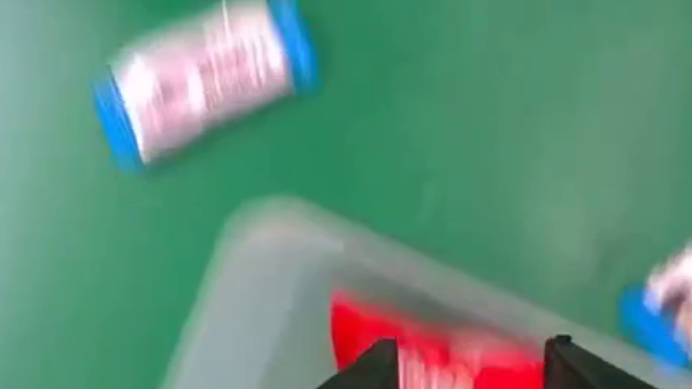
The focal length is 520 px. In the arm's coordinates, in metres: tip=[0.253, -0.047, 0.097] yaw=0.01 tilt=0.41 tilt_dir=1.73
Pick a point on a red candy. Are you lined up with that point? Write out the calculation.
Red candy: pixel (444, 376)
Spot straight below the gripper: (468, 332)
Gap right in the image ≈ -0.009 m
Gap up in the image ≈ -0.014 m
Image right, in the arm's axes = (cos(yaw), sin(yaw)) = (cos(0.01), sin(0.01)) = (1.000, 0.010)
Image up, in the arm's axes = (-sin(yaw), cos(yaw)) = (-0.010, 1.000)
Move = gap right · image right + gap up · image up = -0.009 · (1.000, 0.010) + (-0.014) · (-0.010, 1.000) = (-0.009, -0.014) m
Target = tip + move = (0.253, -0.047) + (-0.009, -0.014) = (0.244, -0.061) m
Distance to move = √((-0.009)² + (-0.014)²) = 0.017 m
Lined up (within 0.02 m)? 0.017 < 0.02, so yes
